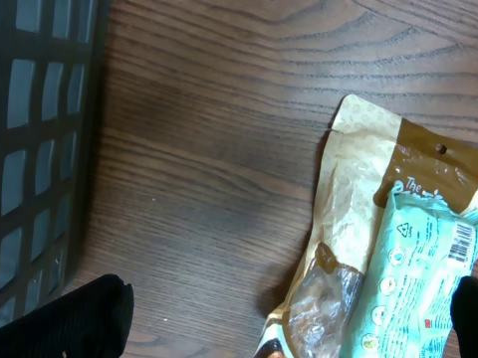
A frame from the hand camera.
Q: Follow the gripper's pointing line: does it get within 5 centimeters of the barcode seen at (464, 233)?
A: No
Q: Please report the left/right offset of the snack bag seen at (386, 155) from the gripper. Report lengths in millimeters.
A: Right 70 millimeters
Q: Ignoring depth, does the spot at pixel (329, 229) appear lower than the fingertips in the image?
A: No
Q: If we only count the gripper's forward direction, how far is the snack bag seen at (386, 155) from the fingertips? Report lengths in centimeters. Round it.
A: Approx. 13 centimeters
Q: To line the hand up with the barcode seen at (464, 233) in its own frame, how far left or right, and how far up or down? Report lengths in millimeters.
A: Right 122 millimeters, then down 54 millimeters
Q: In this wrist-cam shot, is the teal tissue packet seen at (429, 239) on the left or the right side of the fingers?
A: Right
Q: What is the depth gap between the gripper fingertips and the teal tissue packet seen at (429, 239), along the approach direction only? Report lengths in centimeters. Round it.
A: Approx. 10 centimeters
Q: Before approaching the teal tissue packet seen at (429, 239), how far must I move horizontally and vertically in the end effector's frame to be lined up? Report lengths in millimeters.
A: Right 95 millimeters, then down 52 millimeters
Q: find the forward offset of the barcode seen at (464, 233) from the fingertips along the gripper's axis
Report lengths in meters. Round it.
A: Approx. 0.11 meters
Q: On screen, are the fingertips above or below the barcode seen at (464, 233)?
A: Below
